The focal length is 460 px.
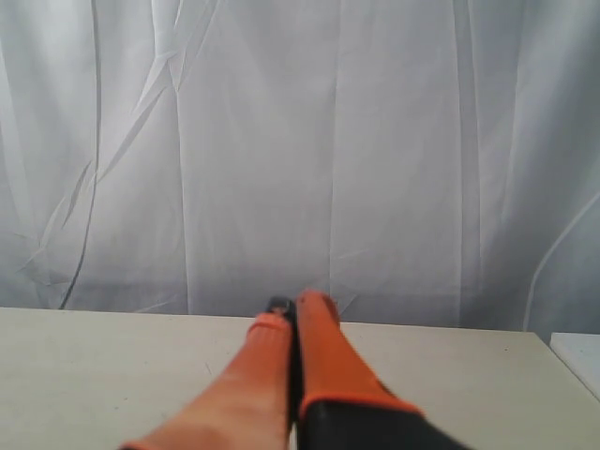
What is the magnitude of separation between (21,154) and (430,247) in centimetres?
66.8

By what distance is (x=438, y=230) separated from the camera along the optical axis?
741 mm

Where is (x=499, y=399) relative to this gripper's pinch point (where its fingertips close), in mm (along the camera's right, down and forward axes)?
(236, 195, 428)

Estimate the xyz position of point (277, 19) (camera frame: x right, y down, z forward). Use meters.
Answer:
(-0.031, -0.268, 0.663)

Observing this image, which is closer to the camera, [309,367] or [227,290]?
[309,367]

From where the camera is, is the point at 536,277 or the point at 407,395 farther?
the point at 536,277

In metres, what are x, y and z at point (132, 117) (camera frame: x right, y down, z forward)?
(-0.255, -0.137, 0.712)

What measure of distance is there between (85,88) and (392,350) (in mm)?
588

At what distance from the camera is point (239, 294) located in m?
0.792

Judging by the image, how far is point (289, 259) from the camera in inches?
30.28

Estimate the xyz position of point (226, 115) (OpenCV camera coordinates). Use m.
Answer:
(-0.110, -0.139, 0.706)

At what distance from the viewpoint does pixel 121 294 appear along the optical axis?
806 mm

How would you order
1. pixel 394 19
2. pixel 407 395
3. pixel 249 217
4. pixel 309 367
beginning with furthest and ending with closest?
pixel 249 217 > pixel 394 19 > pixel 407 395 > pixel 309 367

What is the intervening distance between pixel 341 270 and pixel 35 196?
0.515 metres

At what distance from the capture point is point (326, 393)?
0.243ft

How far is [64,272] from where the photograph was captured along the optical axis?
2.621ft

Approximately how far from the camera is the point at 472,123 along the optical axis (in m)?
0.696

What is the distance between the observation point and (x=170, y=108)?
0.706m

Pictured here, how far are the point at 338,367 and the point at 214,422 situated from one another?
2.6 centimetres

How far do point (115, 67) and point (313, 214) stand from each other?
1.218 ft

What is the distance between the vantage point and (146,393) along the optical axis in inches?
21.06

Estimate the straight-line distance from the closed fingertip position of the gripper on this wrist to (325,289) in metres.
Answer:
0.670

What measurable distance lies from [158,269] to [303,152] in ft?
1.045

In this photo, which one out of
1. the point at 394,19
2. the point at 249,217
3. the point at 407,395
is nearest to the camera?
the point at 407,395

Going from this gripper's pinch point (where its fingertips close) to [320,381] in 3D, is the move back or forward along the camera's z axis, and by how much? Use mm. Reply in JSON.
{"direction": "back", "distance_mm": 42}

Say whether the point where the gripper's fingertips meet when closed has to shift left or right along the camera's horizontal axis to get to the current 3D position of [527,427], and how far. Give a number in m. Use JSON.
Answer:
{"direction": "right", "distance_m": 0.247}
